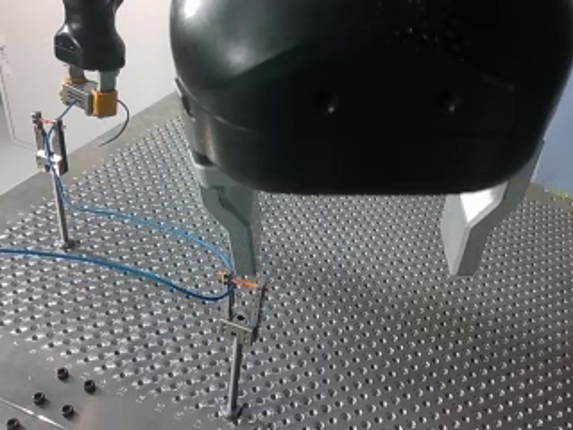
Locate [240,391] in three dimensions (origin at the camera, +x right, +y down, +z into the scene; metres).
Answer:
(-0.044, 0.171, 0.526)

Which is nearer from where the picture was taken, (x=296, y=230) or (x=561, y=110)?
(x=296, y=230)

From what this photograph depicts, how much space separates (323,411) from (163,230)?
32.2cm

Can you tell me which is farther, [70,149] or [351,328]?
[70,149]

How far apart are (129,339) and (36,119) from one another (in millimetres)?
245

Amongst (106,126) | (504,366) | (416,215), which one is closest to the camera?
(504,366)

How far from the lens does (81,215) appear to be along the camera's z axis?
71.6cm

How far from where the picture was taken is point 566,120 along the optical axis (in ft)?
3.887

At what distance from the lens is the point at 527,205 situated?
873 millimetres

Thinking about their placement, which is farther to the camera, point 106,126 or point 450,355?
point 106,126

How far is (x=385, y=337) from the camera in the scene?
601mm

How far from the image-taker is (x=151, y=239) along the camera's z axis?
2.277 ft

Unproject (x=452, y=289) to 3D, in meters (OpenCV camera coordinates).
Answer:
(0.211, 0.095, 0.682)

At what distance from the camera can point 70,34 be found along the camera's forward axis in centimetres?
59.5

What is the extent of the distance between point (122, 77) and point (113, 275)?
1256mm

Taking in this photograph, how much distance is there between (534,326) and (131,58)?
1.436 meters

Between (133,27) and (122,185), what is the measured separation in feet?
3.326

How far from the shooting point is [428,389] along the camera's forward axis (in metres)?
0.549

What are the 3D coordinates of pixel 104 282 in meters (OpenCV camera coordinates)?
(-0.205, 0.076, 0.625)

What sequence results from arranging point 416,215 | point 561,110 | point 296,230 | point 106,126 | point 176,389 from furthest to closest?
1. point 106,126
2. point 561,110
3. point 416,215
4. point 296,230
5. point 176,389

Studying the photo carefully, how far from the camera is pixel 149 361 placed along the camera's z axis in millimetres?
543

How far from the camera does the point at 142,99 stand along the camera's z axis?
176.1 cm

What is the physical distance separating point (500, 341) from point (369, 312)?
0.154 m
